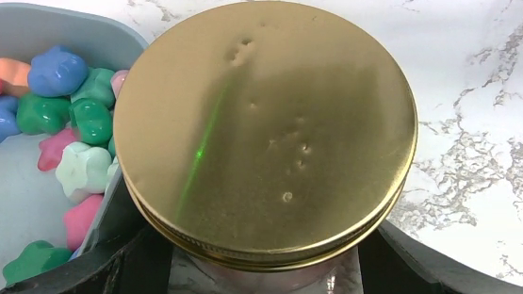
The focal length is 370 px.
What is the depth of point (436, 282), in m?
0.079
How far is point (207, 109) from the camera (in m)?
0.099
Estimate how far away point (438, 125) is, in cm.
18.0
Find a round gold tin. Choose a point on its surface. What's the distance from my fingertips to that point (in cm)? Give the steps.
Where the fingertips would meet: at (266, 219), depth ~ 14.9 cm
Round gold tin: at (267, 115), depth ~ 9.9 cm
Forward = object depth - fingertip depth = 9.9 - 14.9 = -5.0 cm
Right of the fingertips ~ 0.1 cm
Down from the fingertips ~ -3.4 cm
Distance = sqrt(forward**2 + right**2 + down**2) = sqrt((-5.0)**2 + 0.1**2 + (-3.4)**2) = 6.0 cm
